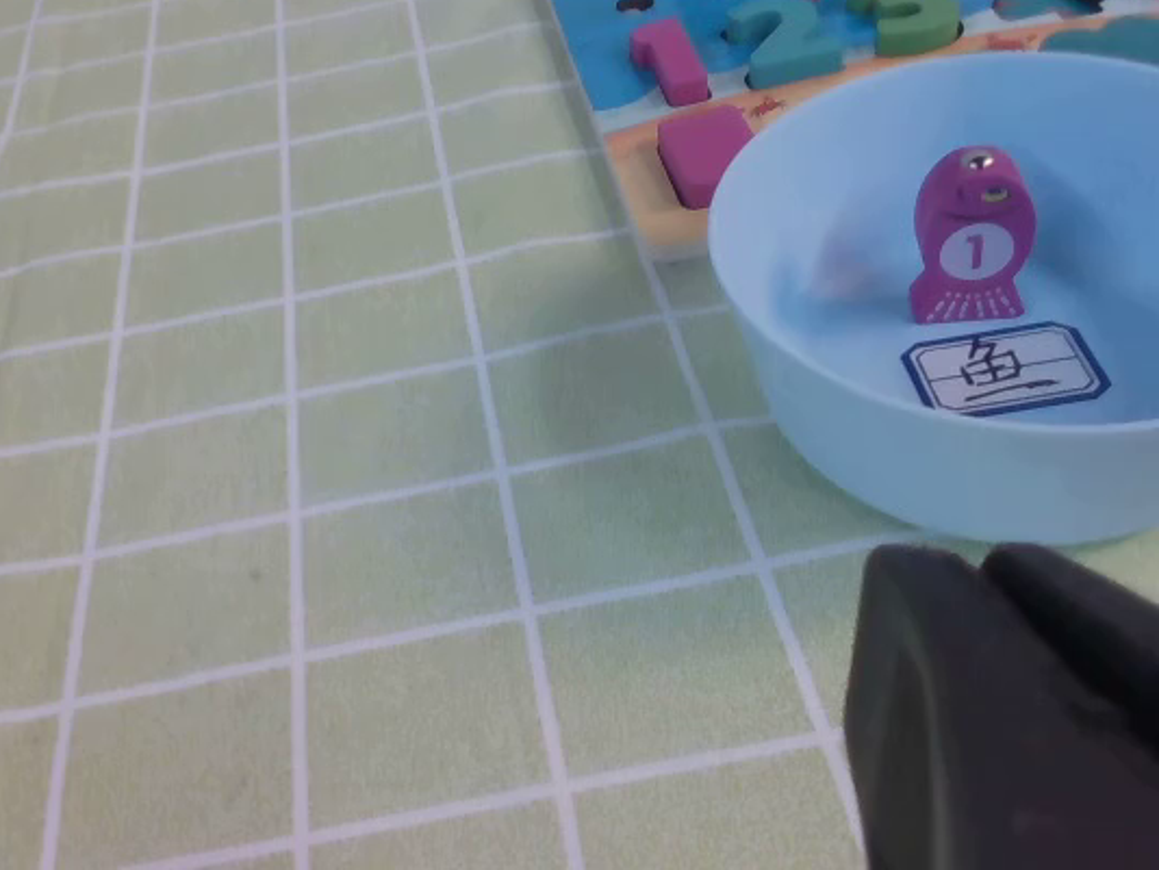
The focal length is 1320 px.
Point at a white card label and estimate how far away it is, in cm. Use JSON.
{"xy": [1001, 372], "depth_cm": 29.0}
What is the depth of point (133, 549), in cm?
30.0
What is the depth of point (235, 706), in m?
0.264
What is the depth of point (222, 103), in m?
0.444
